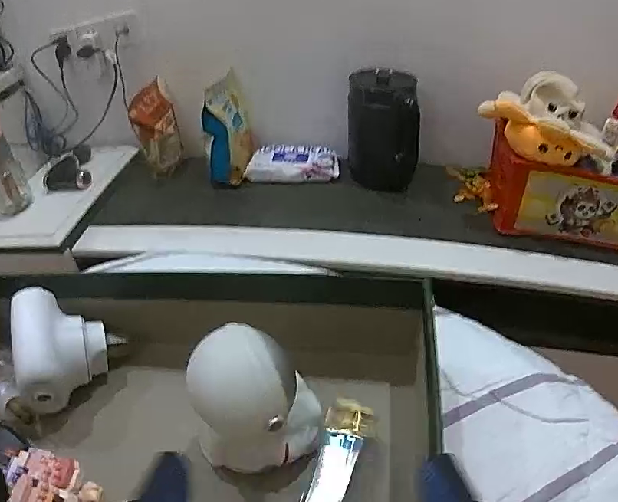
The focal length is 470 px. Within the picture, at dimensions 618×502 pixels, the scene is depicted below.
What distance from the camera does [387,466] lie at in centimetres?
19.7

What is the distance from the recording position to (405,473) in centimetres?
19.3

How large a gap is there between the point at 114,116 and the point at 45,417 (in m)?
1.01

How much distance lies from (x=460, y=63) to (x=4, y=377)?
0.94m

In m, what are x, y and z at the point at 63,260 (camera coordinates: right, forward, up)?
(-0.500, 0.879, -0.002)

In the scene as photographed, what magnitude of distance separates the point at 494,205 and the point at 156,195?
0.70 meters

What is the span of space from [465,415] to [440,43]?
33.43 inches

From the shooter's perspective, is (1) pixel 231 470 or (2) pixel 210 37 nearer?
(1) pixel 231 470

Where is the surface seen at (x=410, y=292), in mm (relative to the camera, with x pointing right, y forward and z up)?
(47, 217, -19)

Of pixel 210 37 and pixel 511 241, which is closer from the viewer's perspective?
pixel 511 241

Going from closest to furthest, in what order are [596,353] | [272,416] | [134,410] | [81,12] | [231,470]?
[272,416] < [231,470] < [134,410] < [596,353] < [81,12]

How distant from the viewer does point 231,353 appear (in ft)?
0.56

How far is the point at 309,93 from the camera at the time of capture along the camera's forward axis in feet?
3.25

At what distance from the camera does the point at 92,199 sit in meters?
0.95

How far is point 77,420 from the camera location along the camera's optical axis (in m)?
0.22

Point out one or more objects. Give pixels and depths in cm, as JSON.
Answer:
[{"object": "striped white cover", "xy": [535, 432], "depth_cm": 20.3}, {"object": "gold-capped blue tube", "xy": [324, 501], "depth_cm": 17.1}]

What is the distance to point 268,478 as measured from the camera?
0.20 m

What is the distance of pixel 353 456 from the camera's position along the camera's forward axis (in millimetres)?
187
